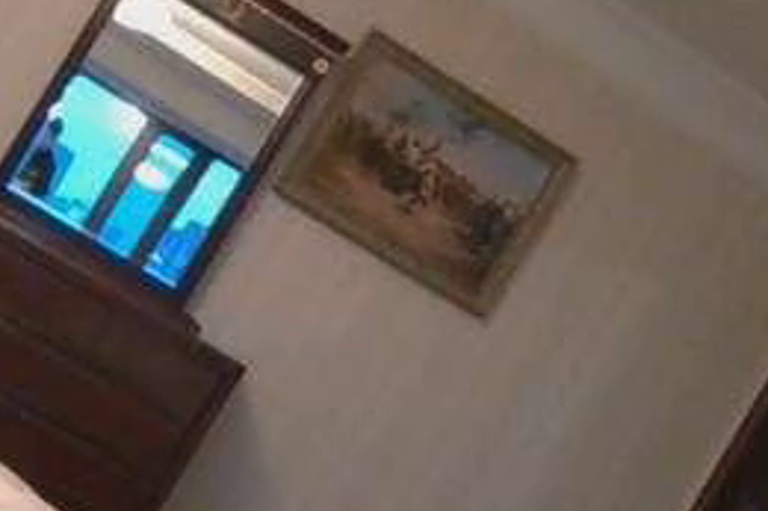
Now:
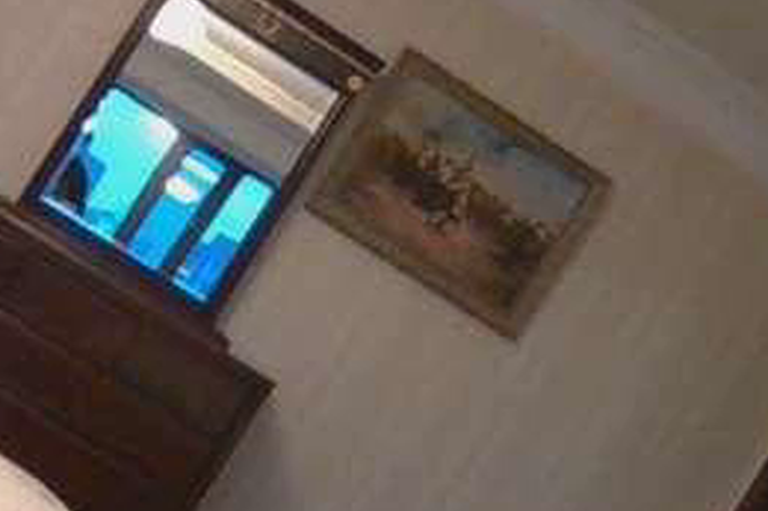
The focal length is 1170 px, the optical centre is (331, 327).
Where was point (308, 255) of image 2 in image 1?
[277, 239]
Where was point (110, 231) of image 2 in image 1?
[80, 220]
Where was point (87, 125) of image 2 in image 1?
[53, 112]
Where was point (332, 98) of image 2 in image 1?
[298, 82]
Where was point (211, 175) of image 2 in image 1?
[180, 160]
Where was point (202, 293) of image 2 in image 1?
[172, 280]
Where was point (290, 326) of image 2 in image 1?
[261, 310]
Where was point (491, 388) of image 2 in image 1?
[462, 368]
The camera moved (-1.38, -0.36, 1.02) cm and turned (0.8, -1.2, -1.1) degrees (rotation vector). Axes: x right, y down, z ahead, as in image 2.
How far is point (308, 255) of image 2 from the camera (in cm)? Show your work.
Same point in image 1: (277, 239)
Lens distortion: small
Corrected for the turn = (277, 239) rotated by (-0.8, 1.2, 1.1) degrees = (303, 255)
Parallax in x = 303 - 308 = -5 px, too small to triangulate
Depth ≈ 370.2 cm
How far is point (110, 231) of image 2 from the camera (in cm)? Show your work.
Same point in image 1: (80, 220)
Lens distortion: small
Corrected for the turn = (80, 220) rotated by (-0.8, 1.2, 1.1) degrees = (108, 232)
Parallax in x = 108 - 110 = -2 px, too small to triangulate
Depth ≈ 360.4 cm
